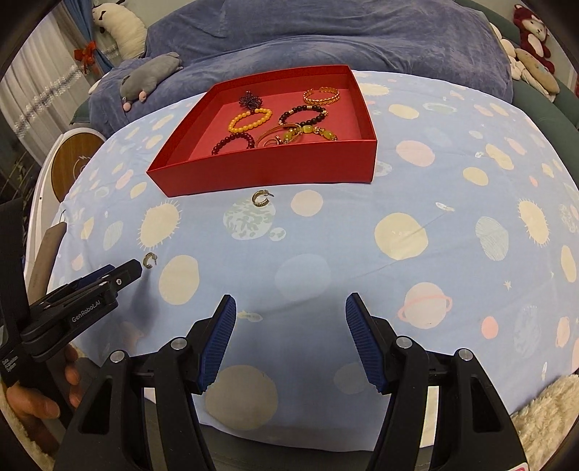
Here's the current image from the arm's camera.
<question>Figure out whether the surface at (450, 247) or the surface at (309, 409) is nearer the camera.</question>
<answer>the surface at (309, 409)</answer>
<question>How far away does the surface at (201, 407) sit from the point where this was shot in inches?</question>
<answer>5.1 in</answer>
<question>What depth does the camera see the surface at (358, 428) at in inches?</question>
<answer>4.2 in</answer>
<question>The surface at (464, 255) or the surface at (237, 227): which one is farther away from the camera?</question>
<answer>the surface at (237, 227)</answer>
<question>does the surface at (405, 375) sit further than 3.5 in away from the lens
True or false?</question>
<answer>false</answer>
<question>Estimate the real-world distance between the surface at (358, 428) and the surface at (405, 375). (Unit: inches)</question>
<answer>3.7 in</answer>
